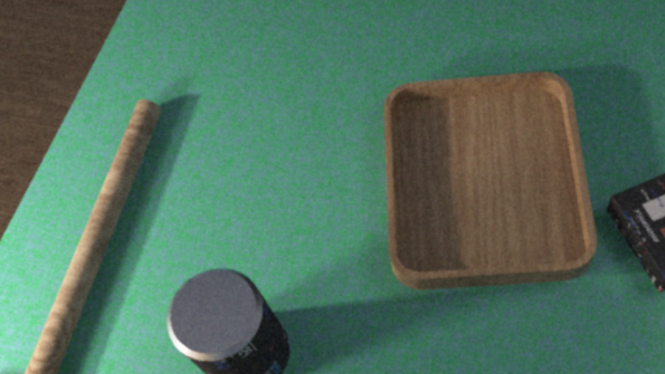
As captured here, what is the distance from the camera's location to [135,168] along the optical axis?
0.79 meters

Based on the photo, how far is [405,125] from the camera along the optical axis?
0.78 metres

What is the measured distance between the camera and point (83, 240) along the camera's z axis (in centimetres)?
74.4

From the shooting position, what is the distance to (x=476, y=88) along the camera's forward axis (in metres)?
0.77

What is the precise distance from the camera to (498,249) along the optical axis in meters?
0.70

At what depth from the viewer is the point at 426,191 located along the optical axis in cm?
73.8

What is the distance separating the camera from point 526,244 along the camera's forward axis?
2.283 ft

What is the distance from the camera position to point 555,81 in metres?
0.75

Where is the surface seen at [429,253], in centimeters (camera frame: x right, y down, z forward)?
(8.8, 6.1, 70.7)

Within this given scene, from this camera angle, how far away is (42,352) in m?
0.69

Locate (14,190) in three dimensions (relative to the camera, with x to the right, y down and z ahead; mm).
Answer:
(-666, 8, 1697)

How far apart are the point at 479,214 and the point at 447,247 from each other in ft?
0.14

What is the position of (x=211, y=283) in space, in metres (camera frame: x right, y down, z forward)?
(-0.093, 0.074, 0.607)
